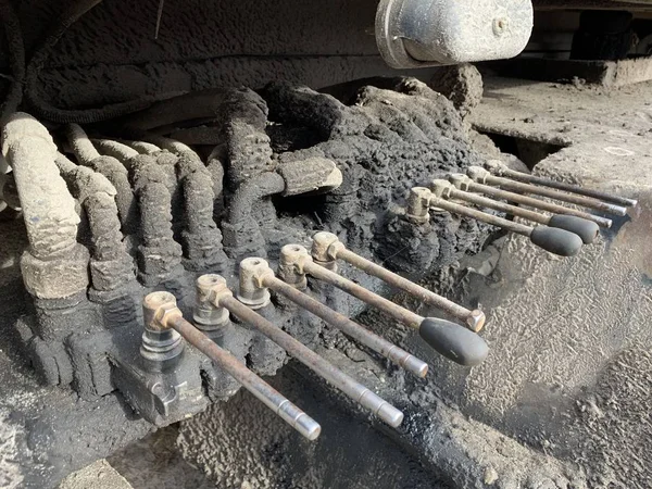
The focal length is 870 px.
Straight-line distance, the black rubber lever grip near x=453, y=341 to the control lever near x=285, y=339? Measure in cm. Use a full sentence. A string stretched from the black rubber lever grip near x=453, y=341 to the control lever near x=285, y=339 would measure 11.5 centimetres.
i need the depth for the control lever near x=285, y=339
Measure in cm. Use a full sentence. Measured from the camera, the control lever near x=285, y=339 is 60.1 centimetres away.
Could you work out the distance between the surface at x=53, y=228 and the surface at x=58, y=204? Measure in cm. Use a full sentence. The vector from the surface at x=53, y=228 to the surface at x=58, y=204 has a length of 1.9 centimetres.
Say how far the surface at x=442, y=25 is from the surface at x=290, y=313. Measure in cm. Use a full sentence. The distance from the surface at x=442, y=25 to the surface at x=290, y=313 is 29.1 centimetres.
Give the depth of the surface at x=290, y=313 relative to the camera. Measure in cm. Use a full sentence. In camera coordinates, the surface at x=290, y=313 has a depth of 79.7 centimetres.
